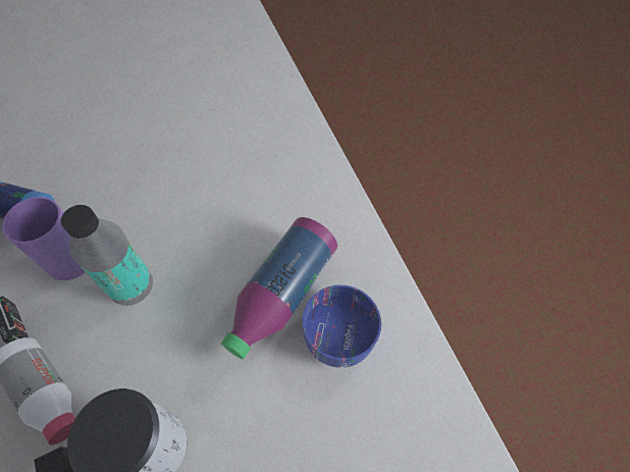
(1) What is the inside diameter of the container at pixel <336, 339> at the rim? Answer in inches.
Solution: 3 inches
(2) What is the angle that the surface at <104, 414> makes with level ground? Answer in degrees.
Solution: 0 deg
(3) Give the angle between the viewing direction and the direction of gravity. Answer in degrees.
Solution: 31 deg
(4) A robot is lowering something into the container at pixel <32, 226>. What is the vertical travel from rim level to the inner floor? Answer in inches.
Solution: 4 inches
